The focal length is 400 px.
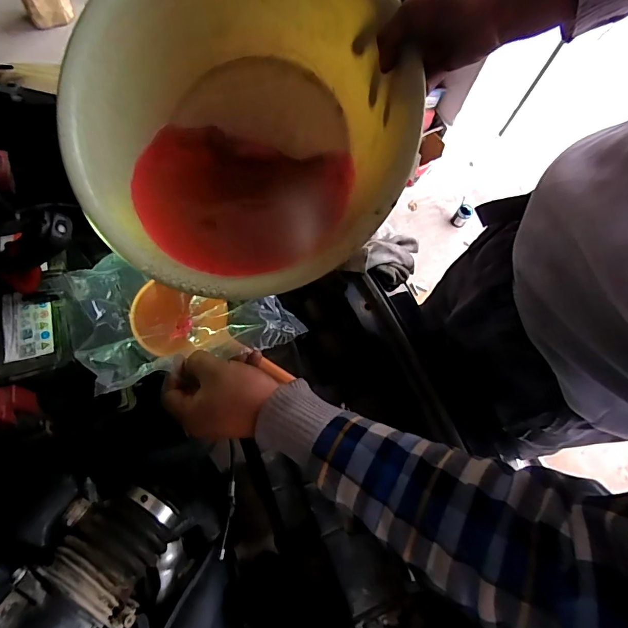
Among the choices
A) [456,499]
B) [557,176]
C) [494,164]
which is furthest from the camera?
[494,164]

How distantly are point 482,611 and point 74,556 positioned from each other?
0.322 meters

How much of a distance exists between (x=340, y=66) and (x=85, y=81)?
11.21 inches

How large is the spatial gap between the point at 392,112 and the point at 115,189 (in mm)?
313

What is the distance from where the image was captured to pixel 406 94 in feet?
1.304

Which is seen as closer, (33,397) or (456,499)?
(456,499)

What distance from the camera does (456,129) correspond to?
1708 mm

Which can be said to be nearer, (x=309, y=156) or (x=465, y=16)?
(x=465, y=16)

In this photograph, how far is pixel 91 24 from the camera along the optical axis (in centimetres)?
38.9

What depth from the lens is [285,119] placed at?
524mm

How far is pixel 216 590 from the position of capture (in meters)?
0.454

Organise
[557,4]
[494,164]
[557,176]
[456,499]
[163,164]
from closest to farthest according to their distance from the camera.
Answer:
[456,499]
[557,4]
[557,176]
[163,164]
[494,164]

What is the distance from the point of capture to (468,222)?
1.606m

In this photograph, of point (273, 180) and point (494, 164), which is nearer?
point (273, 180)

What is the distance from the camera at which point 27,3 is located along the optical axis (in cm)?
170.6

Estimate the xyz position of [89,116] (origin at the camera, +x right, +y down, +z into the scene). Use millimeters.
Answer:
(-237, -209, 406)

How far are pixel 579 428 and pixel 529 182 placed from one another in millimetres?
1504

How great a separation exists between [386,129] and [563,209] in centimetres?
19.8

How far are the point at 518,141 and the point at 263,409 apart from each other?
71.01 inches

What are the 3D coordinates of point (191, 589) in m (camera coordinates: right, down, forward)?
(-0.131, 0.292, 0.428)

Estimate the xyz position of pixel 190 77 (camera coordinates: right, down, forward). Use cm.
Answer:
(-15.9, -30.3, 49.9)

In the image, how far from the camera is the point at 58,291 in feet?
1.599

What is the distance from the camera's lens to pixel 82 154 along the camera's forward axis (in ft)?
1.312
